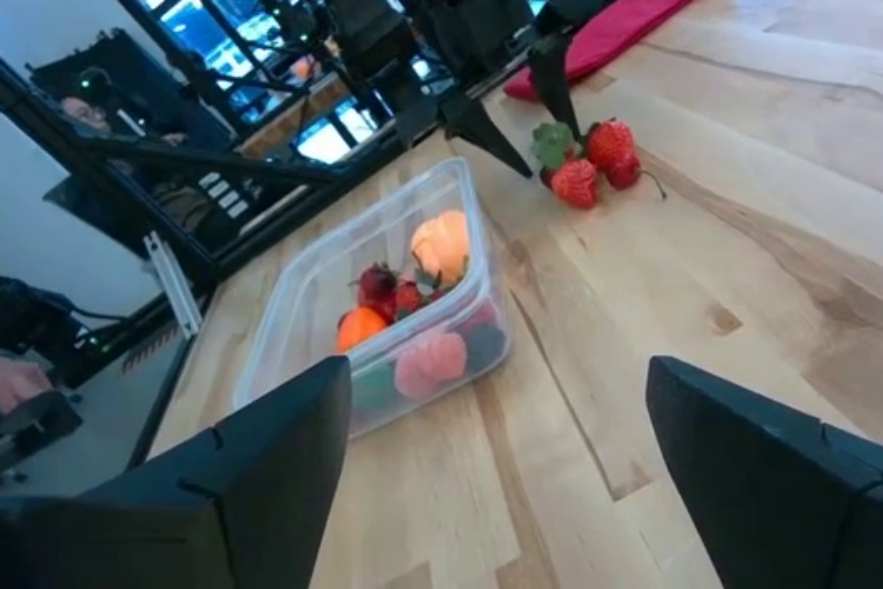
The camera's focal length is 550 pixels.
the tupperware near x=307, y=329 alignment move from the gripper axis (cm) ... 13.2 to the left and 12.1 down
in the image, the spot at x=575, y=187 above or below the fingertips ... above
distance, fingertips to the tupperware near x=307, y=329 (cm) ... 33.5
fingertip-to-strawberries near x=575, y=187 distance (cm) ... 27.8
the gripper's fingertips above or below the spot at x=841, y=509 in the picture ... above
